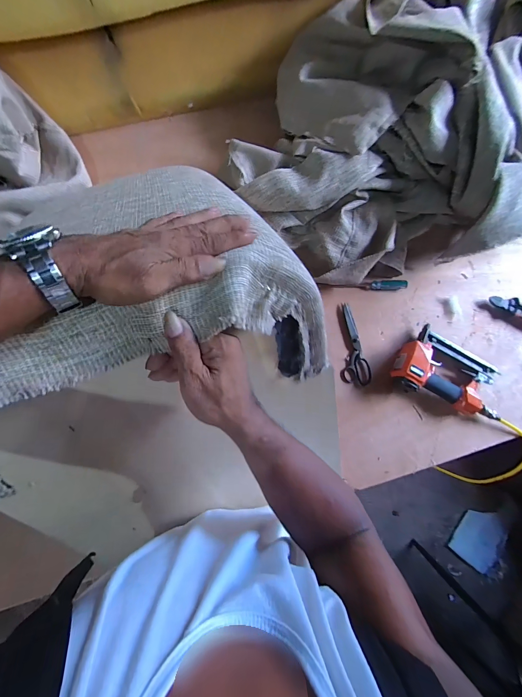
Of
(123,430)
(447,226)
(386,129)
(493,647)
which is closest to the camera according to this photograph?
(123,430)

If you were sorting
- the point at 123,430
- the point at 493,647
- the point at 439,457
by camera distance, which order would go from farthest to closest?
the point at 493,647 > the point at 439,457 > the point at 123,430

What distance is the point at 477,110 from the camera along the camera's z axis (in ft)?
1.852

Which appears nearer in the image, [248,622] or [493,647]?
[248,622]

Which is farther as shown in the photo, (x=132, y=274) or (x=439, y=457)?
(x=439, y=457)

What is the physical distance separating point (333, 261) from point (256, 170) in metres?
0.263

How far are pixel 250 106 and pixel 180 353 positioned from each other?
2.438 ft

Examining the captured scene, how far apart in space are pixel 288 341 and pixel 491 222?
530mm

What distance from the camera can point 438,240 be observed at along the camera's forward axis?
2.585 ft

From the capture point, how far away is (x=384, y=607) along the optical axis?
0.258 meters

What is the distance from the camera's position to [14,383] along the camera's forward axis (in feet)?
0.898

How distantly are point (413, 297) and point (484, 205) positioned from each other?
22.0 centimetres

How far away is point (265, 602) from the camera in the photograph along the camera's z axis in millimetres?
238

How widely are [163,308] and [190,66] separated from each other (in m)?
0.714

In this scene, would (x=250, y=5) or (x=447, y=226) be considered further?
(x=447, y=226)

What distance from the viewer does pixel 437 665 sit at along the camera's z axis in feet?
0.717

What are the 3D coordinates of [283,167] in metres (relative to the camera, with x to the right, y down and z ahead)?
(0.049, -0.392, 0.638)

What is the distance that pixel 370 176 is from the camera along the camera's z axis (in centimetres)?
61.5

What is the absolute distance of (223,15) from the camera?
23.72 inches

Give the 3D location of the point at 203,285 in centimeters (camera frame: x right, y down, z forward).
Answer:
(-5.5, -6.0, 28.4)

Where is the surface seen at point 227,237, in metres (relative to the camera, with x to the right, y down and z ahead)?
(-0.033, -0.108, 0.287)

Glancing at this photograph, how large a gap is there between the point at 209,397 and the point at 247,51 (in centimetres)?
79.8

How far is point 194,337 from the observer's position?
0.275 metres
